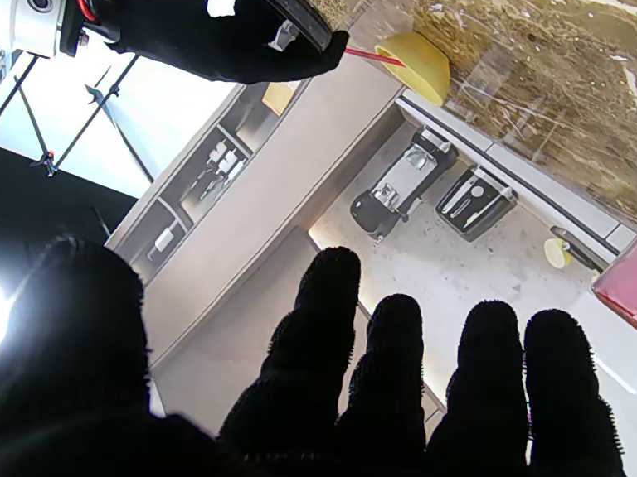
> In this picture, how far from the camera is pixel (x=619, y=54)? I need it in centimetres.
Around 22.6cm.
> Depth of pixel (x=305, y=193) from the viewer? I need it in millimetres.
Around 936mm.
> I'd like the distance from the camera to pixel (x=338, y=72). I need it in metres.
Around 0.951m.
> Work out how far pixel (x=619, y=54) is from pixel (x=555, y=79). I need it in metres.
Around 0.079m.
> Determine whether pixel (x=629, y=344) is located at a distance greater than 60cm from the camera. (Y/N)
N.
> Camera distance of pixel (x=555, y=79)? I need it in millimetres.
Around 303mm.
